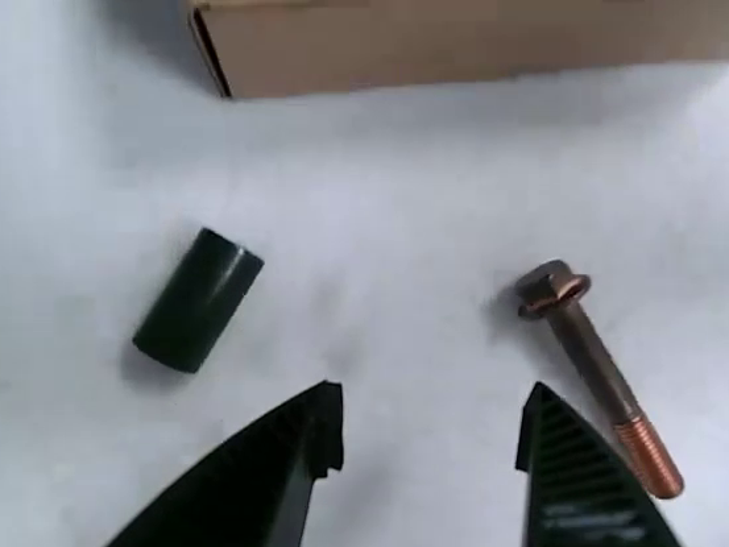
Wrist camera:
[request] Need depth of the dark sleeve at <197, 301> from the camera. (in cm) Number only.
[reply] 14.8
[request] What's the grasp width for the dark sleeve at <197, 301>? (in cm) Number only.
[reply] 1.9
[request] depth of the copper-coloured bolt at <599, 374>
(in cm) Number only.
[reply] 16.5
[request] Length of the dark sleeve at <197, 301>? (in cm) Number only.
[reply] 3.5
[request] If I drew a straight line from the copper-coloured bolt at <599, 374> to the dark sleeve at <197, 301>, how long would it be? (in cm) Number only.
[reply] 11.0
